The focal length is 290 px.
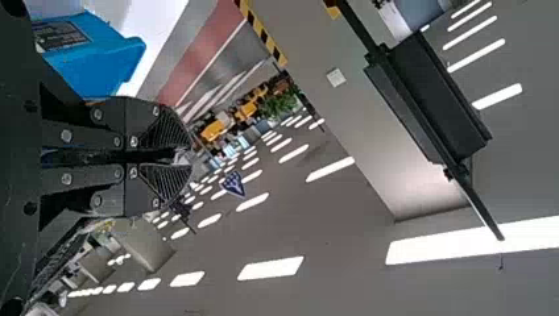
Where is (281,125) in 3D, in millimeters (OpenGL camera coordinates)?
(71, 1324, -12087)

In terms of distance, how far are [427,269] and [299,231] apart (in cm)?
209.9

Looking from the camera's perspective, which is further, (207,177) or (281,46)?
(207,177)

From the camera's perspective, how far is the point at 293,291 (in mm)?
2956

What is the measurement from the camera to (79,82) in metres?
0.507

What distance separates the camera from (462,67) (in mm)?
5400

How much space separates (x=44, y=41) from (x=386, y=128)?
2393 millimetres

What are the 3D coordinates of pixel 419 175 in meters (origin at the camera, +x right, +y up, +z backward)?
(1.224, -0.165, -2.483)

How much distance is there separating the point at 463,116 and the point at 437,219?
53.27 inches

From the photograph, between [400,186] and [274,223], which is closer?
[400,186]

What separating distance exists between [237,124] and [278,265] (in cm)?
789.3

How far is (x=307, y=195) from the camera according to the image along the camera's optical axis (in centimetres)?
498.3

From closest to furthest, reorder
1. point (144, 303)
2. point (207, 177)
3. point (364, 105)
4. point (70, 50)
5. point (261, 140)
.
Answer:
point (70, 50) → point (364, 105) → point (144, 303) → point (207, 177) → point (261, 140)

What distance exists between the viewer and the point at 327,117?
2.625 m

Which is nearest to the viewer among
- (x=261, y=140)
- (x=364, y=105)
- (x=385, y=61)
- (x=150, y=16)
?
(x=150, y=16)

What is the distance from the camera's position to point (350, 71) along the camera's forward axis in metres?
2.305

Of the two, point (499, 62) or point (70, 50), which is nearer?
point (70, 50)

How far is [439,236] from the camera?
229.4 centimetres

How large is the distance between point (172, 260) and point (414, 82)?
6.485m

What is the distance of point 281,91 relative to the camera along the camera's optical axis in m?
10.997

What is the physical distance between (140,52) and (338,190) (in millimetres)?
4160

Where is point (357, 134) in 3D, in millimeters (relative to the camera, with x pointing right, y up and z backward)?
(704, 199, -2574)

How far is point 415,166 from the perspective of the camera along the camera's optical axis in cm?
245.8
